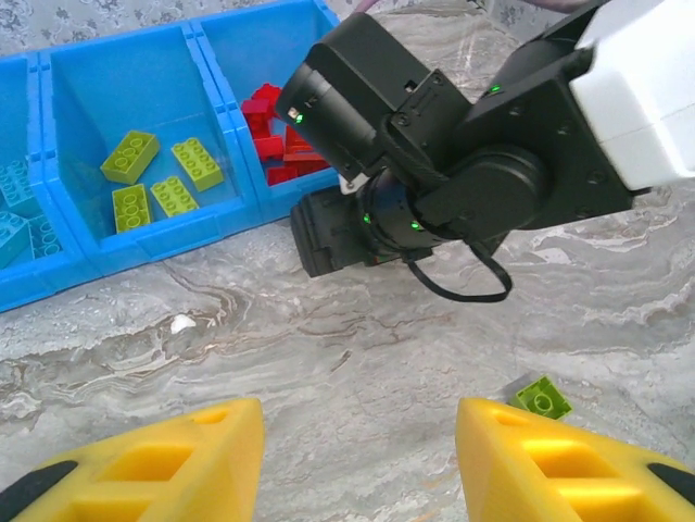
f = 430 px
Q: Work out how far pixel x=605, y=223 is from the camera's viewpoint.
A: Somewhere near 44.8 cm.
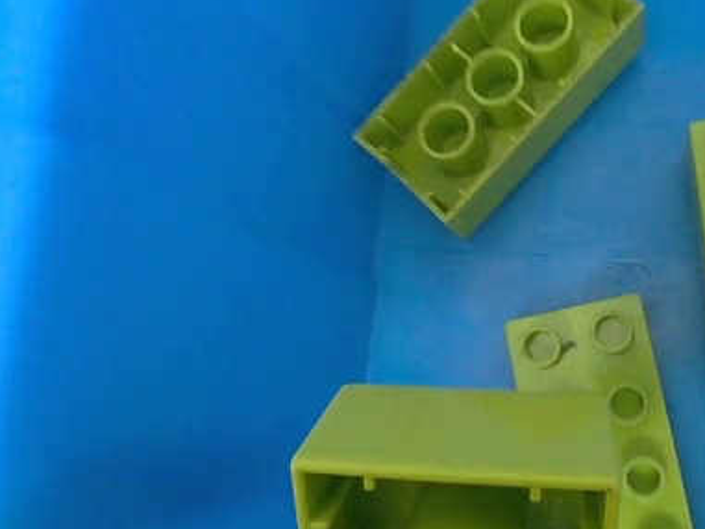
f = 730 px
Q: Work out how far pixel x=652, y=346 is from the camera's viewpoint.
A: Somewhere near 14.9 cm.
